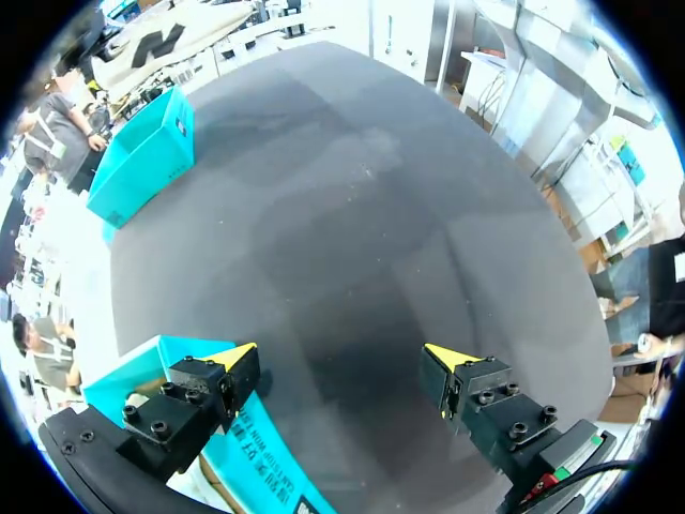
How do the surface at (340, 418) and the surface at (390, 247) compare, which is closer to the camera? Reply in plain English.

I'd say the surface at (340, 418).

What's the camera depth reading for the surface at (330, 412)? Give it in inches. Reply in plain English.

9.6 inches or so.

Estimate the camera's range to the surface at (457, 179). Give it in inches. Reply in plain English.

Its depth is about 13.6 inches.

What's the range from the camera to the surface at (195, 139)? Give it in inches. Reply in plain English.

Its depth is about 17.9 inches.

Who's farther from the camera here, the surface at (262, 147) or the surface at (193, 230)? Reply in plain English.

The more distant is the surface at (262, 147).

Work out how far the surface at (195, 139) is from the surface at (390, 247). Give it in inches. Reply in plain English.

Roughly 22.7 inches.

